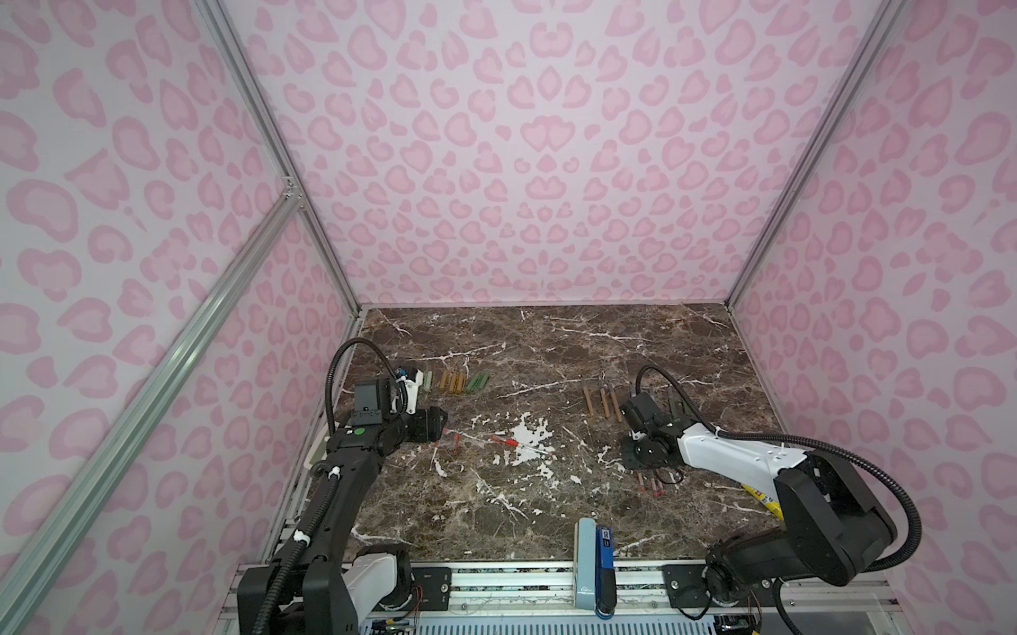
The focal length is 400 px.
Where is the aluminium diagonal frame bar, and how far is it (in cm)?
(286, 200), 90.7 cm
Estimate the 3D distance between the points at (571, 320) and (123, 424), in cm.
96.2
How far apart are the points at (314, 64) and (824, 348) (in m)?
1.25
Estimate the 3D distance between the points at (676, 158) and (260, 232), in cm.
93.7
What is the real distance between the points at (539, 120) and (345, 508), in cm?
82.7
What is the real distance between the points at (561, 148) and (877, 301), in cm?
72.0
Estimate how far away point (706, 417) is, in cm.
98.7
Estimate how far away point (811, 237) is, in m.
0.95
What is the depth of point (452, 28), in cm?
74.9
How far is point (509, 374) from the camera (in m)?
1.07
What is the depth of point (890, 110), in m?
0.74
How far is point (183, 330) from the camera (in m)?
0.66
